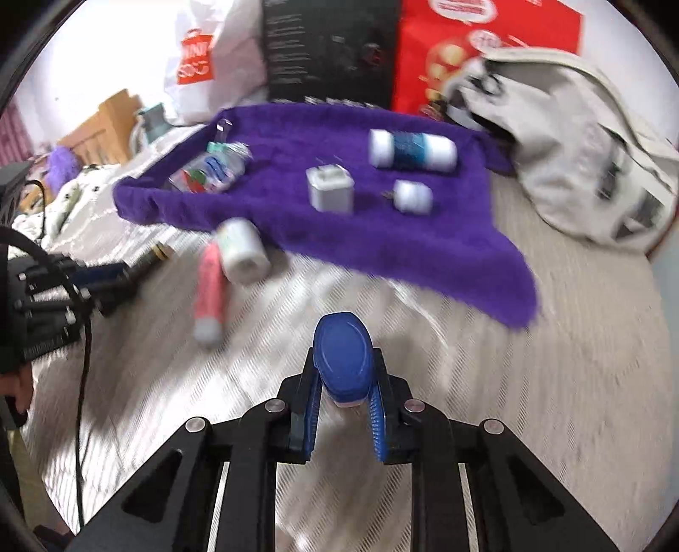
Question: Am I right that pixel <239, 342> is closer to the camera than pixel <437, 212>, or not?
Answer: Yes

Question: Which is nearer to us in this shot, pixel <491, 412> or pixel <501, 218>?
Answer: pixel <491, 412>

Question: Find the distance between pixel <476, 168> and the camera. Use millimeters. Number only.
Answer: 193

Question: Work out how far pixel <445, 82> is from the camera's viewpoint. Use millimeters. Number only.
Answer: 228

